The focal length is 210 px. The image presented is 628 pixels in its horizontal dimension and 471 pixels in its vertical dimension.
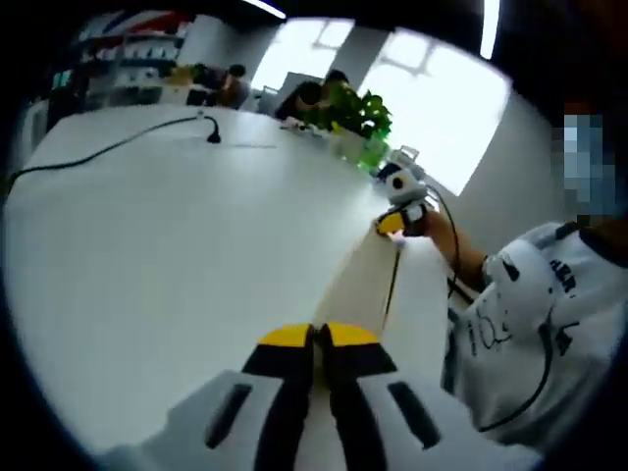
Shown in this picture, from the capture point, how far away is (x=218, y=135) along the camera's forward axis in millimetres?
400

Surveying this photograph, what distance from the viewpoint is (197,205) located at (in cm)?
21.9

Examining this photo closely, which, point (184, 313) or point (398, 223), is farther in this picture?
point (398, 223)

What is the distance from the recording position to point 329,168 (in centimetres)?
61.4

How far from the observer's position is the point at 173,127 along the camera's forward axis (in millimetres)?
397

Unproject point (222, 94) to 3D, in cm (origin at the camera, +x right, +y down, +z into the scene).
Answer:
(-129.9, -184.4, 203.6)

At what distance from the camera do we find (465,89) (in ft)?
5.02

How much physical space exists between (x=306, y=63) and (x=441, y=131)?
94.22 inches

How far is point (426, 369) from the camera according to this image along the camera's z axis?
0.540 ft

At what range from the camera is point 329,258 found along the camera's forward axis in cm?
25.3

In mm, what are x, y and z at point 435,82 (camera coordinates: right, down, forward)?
(1423, -1866, 1723)

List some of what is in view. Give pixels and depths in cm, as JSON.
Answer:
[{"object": "long wooden case", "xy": [368, 280], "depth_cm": 23.7}, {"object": "white desk", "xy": [177, 255], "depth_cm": 15.3}]

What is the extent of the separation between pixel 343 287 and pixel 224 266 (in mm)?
124

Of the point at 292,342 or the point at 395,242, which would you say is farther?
the point at 395,242

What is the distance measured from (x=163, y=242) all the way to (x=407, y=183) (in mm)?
395

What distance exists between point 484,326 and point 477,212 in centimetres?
240.2

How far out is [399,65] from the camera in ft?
6.14

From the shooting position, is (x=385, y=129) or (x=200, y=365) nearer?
(x=200, y=365)
